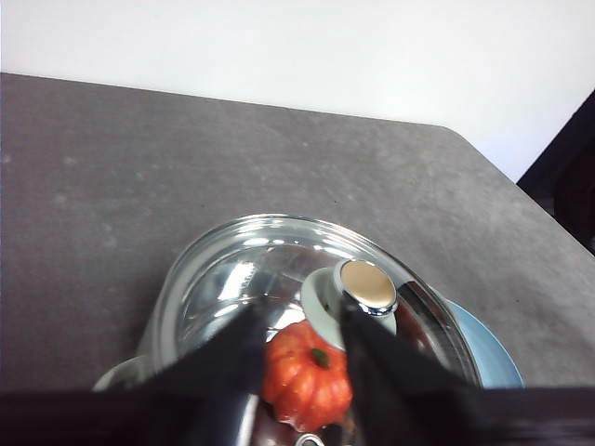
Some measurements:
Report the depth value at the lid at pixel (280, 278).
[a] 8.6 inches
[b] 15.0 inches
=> b
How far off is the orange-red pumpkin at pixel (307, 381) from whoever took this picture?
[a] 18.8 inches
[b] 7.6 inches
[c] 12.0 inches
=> c
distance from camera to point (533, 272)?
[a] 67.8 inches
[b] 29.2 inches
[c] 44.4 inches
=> b
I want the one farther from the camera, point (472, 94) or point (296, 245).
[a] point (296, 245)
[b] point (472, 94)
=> b
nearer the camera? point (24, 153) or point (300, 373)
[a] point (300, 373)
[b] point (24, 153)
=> a
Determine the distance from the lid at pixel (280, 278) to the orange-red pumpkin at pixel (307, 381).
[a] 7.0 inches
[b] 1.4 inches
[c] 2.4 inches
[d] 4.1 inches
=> d
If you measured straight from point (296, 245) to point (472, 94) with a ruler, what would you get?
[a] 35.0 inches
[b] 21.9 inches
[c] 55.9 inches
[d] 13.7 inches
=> a
